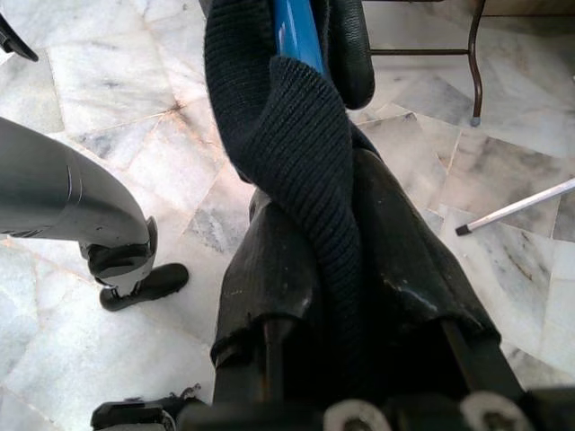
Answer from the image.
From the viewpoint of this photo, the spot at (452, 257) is 6.0 centimeters away.
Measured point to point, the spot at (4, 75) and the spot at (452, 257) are 136.6 centimeters apart.
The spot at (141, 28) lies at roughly 118.0 centimeters from the camera.
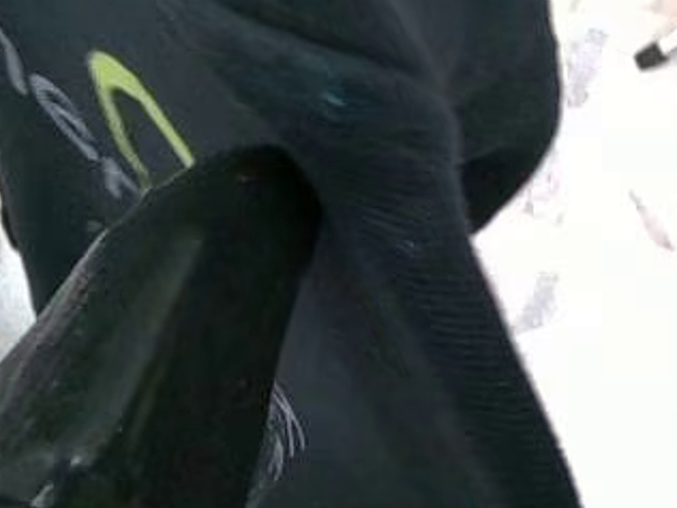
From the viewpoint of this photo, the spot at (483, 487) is 9.5 centimeters away.
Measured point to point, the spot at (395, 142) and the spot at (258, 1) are 1.8 centimeters apart.
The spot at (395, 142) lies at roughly 7.9 centimeters from the camera.
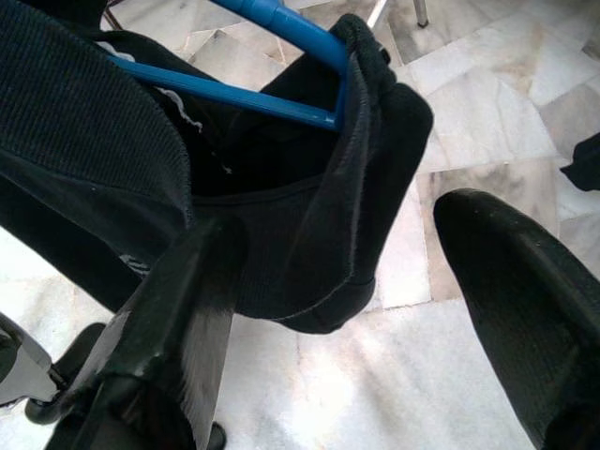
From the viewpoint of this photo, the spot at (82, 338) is 75.2 centimeters away.
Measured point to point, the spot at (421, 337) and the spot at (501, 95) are 71.9 centimeters apart.
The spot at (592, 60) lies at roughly 111.2 centimeters from the camera.
